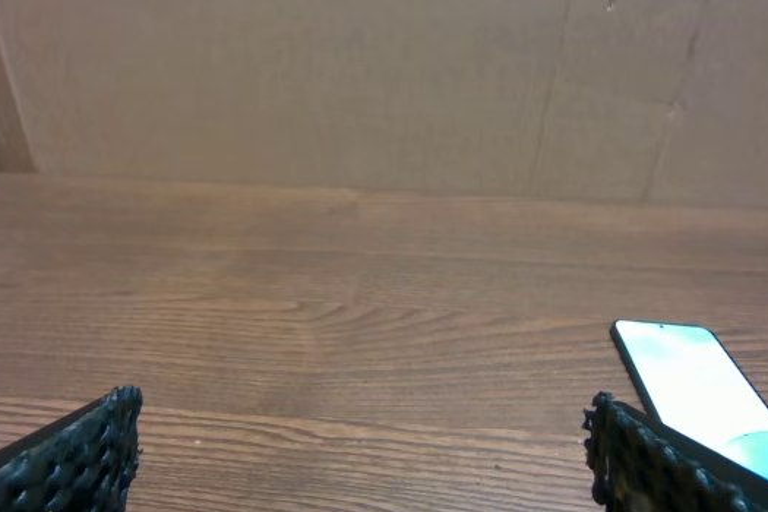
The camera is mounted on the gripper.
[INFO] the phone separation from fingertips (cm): 31.5
